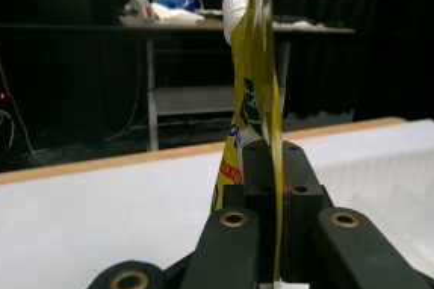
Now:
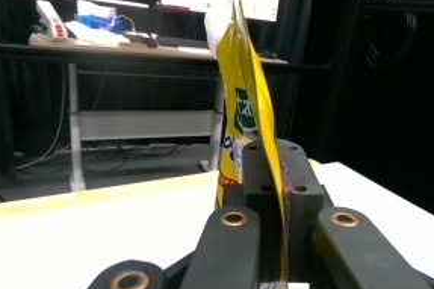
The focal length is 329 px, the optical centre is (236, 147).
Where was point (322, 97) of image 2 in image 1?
[391, 65]
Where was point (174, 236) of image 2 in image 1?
hidden
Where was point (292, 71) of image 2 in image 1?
[361, 40]
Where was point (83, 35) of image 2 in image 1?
[163, 15]
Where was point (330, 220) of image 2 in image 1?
on the gripper
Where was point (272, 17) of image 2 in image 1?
out of view
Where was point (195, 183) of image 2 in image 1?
[306, 136]
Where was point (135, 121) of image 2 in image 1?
[203, 96]
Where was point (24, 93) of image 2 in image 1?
[104, 73]
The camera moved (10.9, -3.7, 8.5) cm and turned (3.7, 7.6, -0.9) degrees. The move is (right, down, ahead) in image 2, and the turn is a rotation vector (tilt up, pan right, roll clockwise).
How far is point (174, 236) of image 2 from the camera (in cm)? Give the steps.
Same point in image 1: hidden, so can't triangulate
Depth by eye ≈ 38.3 cm
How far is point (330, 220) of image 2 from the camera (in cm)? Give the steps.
Same point in image 1: it moves with the camera, so can't triangulate
Depth by eye ≈ 7.2 cm
